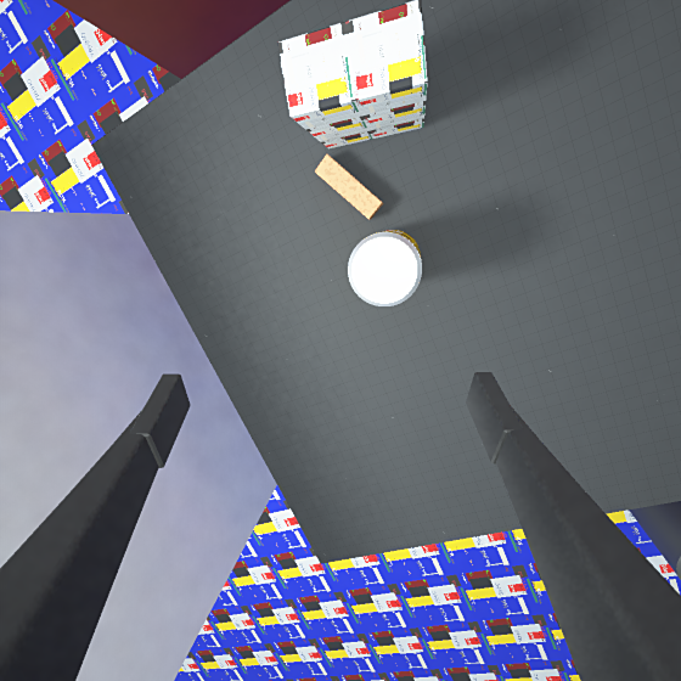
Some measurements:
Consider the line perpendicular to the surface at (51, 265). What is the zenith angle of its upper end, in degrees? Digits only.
90

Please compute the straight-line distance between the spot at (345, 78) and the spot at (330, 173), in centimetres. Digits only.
13

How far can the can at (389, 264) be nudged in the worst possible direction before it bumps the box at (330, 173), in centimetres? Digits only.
2

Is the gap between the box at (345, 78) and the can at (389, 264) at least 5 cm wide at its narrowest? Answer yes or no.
yes

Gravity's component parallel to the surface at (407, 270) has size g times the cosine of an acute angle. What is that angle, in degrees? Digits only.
90

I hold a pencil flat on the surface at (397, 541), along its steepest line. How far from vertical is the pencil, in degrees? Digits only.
90

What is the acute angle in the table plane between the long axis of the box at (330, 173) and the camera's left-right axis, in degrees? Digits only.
39

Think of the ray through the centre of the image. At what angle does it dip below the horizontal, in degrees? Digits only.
69

